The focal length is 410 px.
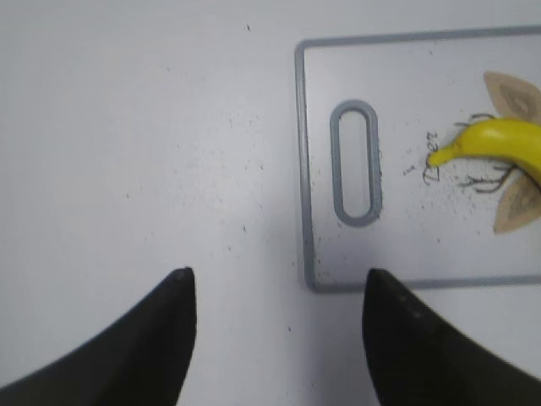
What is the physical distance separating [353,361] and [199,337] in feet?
0.447

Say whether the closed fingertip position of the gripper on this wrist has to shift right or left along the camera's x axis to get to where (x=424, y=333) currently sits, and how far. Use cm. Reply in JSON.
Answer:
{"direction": "right", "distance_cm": 2.8}

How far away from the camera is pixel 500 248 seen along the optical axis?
355 millimetres

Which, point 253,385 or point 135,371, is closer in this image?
point 135,371

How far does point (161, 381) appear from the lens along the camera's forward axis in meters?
0.092

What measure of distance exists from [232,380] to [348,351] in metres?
0.105

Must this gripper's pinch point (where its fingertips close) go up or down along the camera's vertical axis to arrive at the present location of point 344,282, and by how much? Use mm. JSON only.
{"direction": "down", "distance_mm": 47}

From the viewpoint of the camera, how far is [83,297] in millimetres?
370

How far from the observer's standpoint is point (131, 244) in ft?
1.210

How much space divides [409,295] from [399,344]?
0.012m

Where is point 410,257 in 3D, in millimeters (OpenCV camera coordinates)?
(118, 57, 357)

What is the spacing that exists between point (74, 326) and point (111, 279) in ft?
0.173

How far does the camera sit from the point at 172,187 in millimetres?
368

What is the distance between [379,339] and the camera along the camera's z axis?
108 millimetres

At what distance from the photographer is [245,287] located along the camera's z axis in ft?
1.202

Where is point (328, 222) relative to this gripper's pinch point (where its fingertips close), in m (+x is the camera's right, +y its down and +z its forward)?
(0.046, -0.006, 0.239)

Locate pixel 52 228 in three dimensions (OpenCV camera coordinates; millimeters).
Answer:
(-195, 34, 371)

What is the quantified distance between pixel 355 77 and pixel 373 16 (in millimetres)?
56

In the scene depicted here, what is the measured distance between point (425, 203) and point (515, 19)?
0.174m

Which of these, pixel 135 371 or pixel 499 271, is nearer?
pixel 135 371

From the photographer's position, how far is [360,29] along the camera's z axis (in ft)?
1.185

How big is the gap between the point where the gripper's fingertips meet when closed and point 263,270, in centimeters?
24.9

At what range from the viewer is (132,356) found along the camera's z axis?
76mm

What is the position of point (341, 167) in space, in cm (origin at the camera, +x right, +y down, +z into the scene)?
(5.9, -2.0, 36.0)
